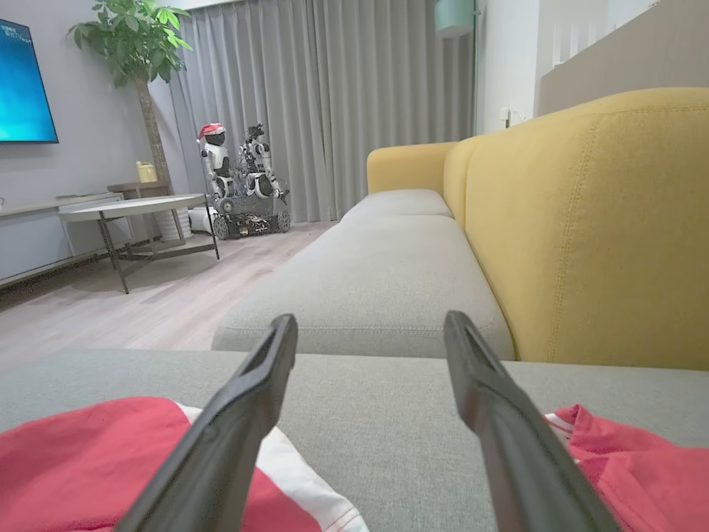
Guess how far point 7,204 is from the lens. Give it in metres.

2.24 meters.

Depth reading at point 583,232? Give it in metres.

0.47 meters.

distance from camera to point 69,252? Give it in metres.

2.32 meters.

Point 353,227 or point 529,479: which one is nearer the camera?

Point 529,479.

How far away from the viewer does point 167,122 sit? Give it in metres.

3.70 meters.

Point 631,143: more than 0.8 meters from the lens or not?

No.

Distance of point 353,227 relative to point 167,122? Give it in metres.

3.21 meters.

